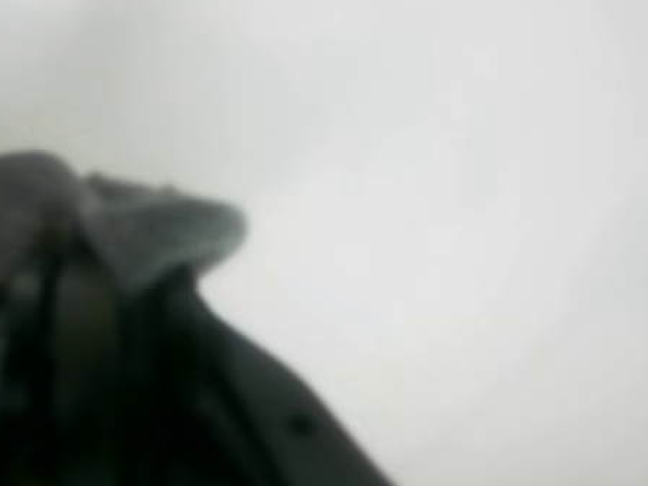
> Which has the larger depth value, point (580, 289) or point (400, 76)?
Point (580, 289).
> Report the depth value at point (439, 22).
305 millimetres.
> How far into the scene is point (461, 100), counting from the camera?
318 millimetres.
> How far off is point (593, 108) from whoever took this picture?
326 millimetres.
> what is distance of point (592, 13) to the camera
311 millimetres.
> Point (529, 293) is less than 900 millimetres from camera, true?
Yes.
